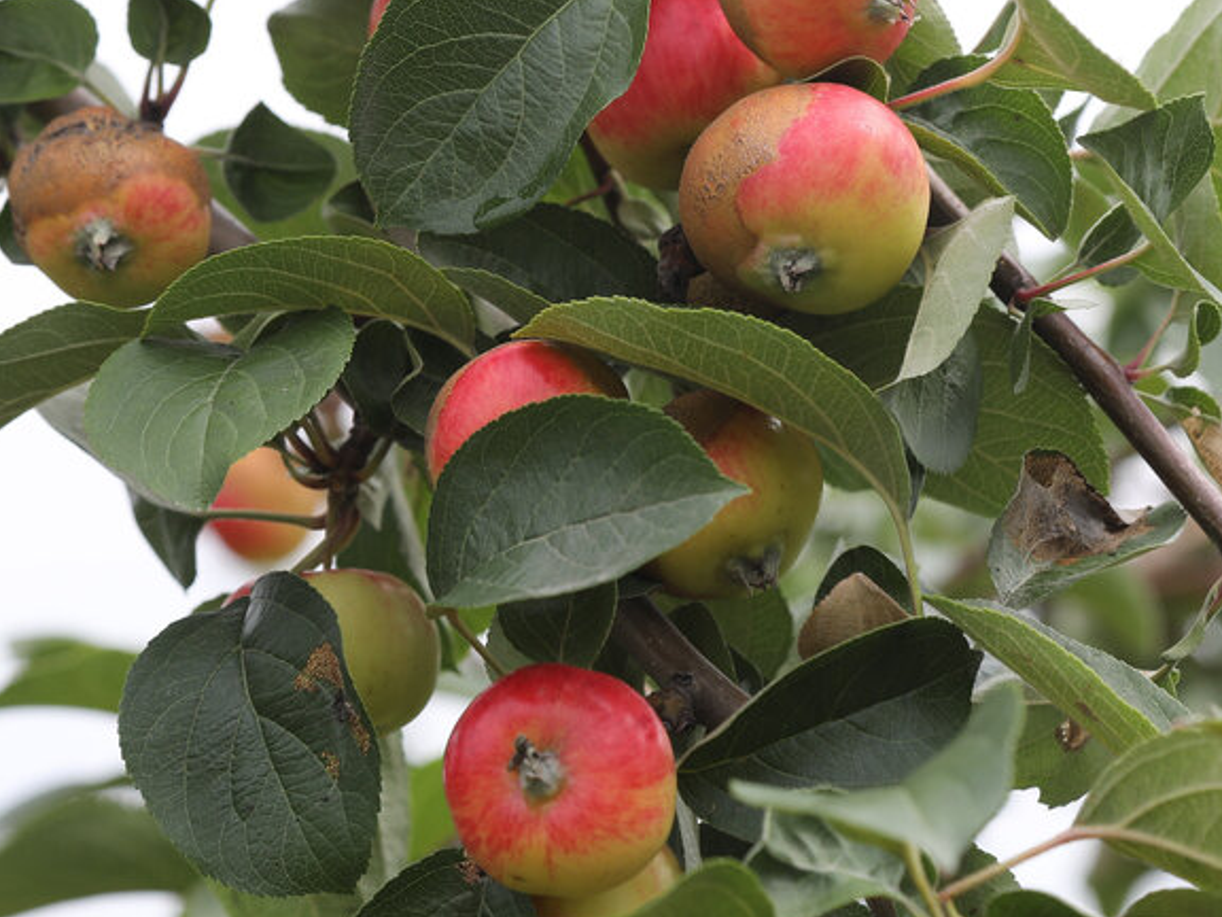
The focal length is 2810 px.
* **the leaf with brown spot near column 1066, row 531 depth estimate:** 53.6 centimetres
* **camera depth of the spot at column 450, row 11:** 51.9 centimetres
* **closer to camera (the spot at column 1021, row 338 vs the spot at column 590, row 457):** the spot at column 590, row 457
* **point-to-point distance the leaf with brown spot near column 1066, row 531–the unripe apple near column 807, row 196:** 9.1 centimetres
